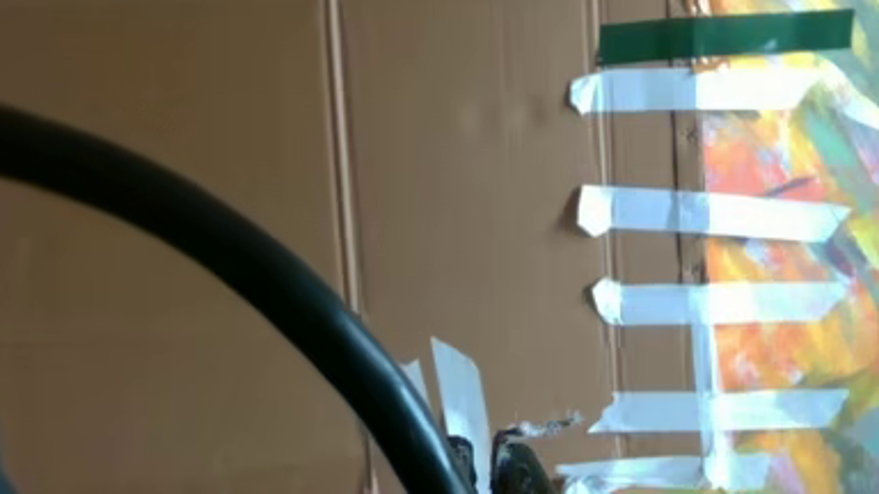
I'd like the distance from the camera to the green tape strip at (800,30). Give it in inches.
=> 35.7 inches.
